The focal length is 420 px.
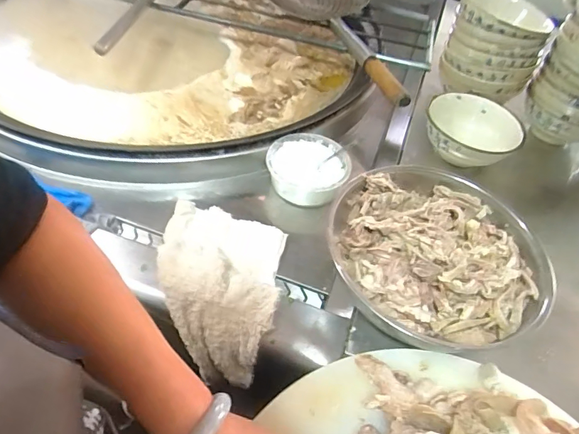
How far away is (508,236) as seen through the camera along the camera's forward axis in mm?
498

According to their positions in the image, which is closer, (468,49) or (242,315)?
(242,315)

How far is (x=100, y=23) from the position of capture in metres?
0.88

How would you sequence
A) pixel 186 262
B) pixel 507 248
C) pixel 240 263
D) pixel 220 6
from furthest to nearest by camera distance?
pixel 220 6, pixel 240 263, pixel 186 262, pixel 507 248

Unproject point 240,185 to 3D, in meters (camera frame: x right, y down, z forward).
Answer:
(-0.087, -0.056, 0.732)

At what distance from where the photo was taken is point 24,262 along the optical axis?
0.949 ft

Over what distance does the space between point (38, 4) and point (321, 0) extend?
583 millimetres

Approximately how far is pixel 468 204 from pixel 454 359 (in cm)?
19.8

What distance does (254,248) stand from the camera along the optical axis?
62.9 centimetres

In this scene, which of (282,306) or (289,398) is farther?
(282,306)

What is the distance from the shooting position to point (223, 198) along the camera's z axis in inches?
28.49

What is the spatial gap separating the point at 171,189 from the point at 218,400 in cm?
46.0

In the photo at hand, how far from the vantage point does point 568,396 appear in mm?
524

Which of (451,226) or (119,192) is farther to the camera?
(119,192)

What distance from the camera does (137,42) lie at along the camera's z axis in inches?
34.05

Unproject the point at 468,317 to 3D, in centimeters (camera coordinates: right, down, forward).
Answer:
(19.3, 10.8, 44.7)

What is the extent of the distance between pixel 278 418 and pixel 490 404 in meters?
0.20

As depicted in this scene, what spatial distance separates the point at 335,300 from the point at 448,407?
218 millimetres

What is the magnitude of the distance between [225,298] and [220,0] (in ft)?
2.25

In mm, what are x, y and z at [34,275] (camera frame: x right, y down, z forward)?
(-179, 41, 292)

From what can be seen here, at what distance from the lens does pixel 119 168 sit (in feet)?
2.34

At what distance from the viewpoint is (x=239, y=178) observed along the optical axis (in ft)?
2.40

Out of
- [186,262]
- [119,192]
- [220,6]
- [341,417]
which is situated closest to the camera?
[341,417]
